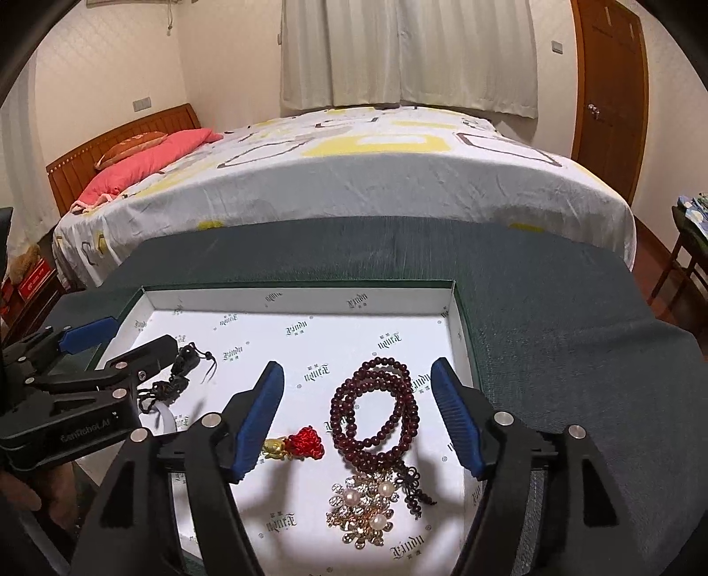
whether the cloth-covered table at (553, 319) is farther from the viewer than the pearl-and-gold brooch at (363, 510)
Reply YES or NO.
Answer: YES
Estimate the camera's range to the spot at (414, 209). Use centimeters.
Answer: 39.2 cm
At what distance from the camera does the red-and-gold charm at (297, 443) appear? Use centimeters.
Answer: 14.3 cm
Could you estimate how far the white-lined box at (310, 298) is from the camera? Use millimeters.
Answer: 223 mm
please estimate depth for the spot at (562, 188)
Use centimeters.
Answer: 31.7 cm
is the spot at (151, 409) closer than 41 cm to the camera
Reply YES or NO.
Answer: YES
